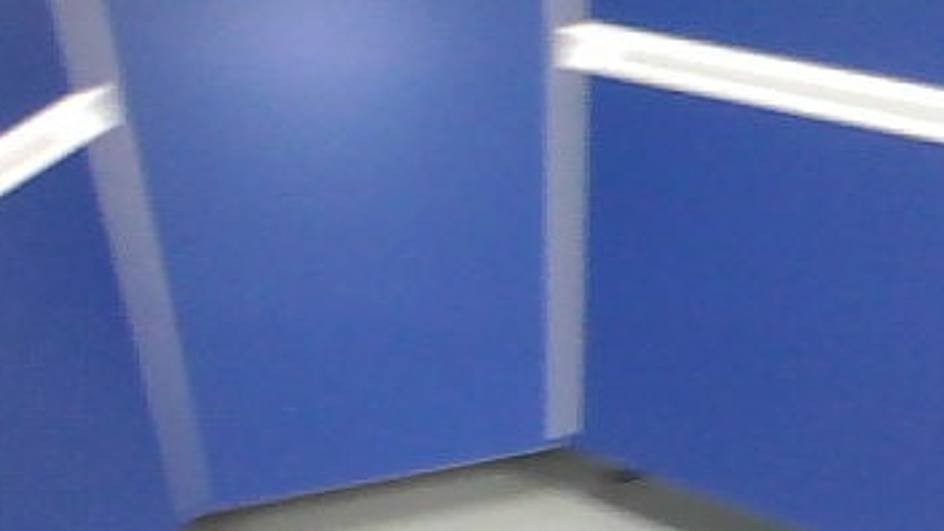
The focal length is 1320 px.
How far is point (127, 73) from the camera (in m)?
1.017
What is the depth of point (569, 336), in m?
1.279
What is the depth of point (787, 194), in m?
1.047
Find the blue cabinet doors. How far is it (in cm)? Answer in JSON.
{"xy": [352, 197], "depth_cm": 110.8}
